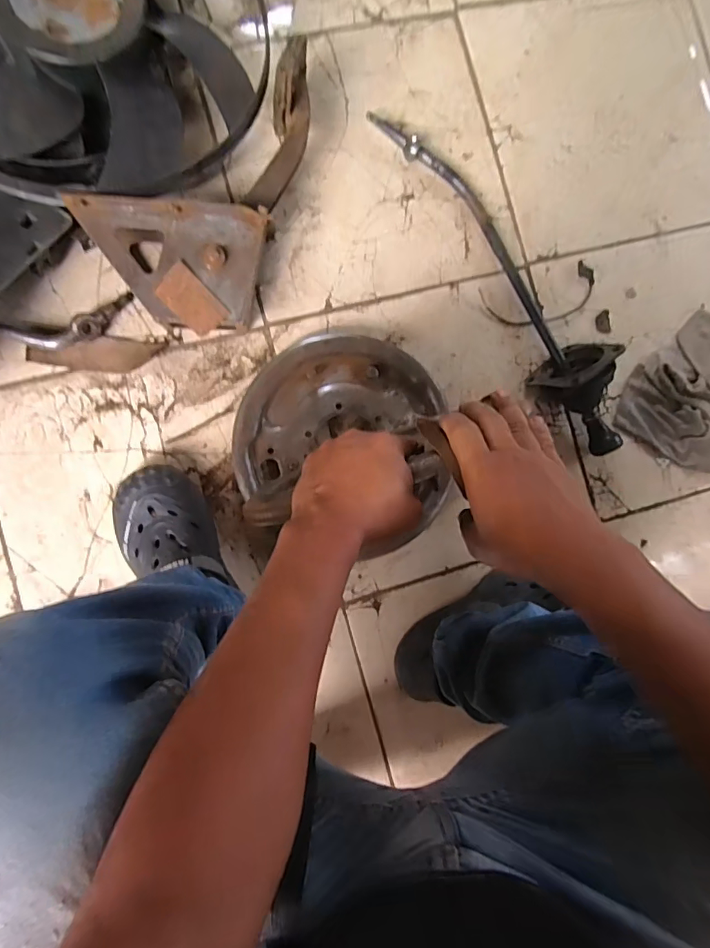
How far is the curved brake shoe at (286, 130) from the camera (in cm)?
61.8
